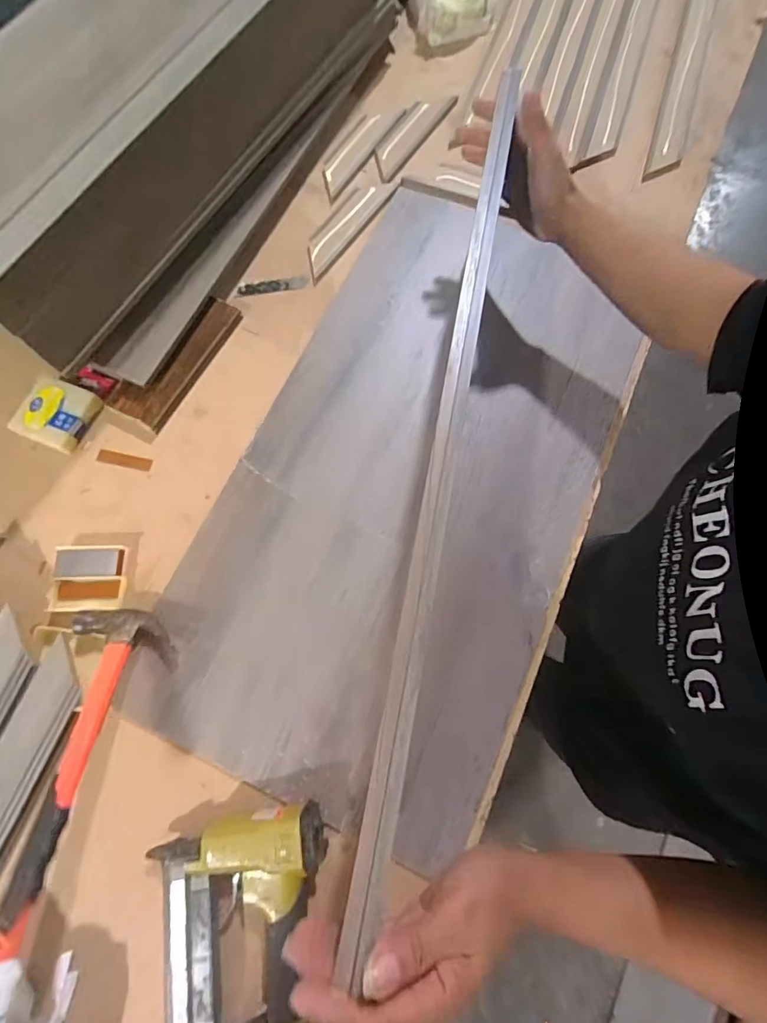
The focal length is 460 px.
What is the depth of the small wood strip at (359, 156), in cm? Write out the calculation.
Endpoints: (404, 108), (330, 204)
True size ≈ 17.2 cm
Apparent size = √((404 - 330)² + (204 - 108)²) = 121 px
Depth = focal length · true size / apparent size = 460 · 17.2 / 121 = 65.4 cm
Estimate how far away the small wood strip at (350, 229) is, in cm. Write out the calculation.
Endpoints: (397, 180), (311, 279)
True size ≈ 17.5 cm
Apparent size = √((397 - 311)² + (279 - 180)²) = 131 px
Depth = focal length · true size / apparent size = 460 · 17.5 / 131 = 61.5 cm
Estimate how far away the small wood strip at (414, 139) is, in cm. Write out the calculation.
Endpoints: (453, 96), (381, 181)
True size ≈ 16.3 cm
Apparent size = √((453 - 381)² + (181 - 96)²) = 111 px
Depth = focal length · true size / apparent size = 460 · 16.3 / 111 = 67.5 cm
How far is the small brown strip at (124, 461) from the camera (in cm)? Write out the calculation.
Endpoints: (96, 455), (151, 467)
True size ≈ 6.4 cm
Apparent size = √((151 - 96)² + (467 - 455)²) = 56 px
Depth = focal length · true size / apparent size = 460 · 6.4 / 56 = 52.6 cm
